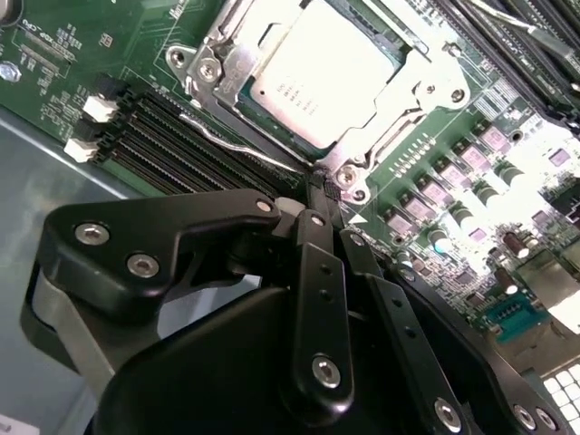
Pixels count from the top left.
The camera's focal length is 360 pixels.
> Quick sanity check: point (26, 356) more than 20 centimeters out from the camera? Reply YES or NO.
NO.
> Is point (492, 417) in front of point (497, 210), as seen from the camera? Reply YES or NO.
YES.
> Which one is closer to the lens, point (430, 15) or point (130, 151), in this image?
Point (430, 15).
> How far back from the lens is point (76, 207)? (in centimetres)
7.8 centimeters.
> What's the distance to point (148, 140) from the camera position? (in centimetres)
15.2 centimeters.
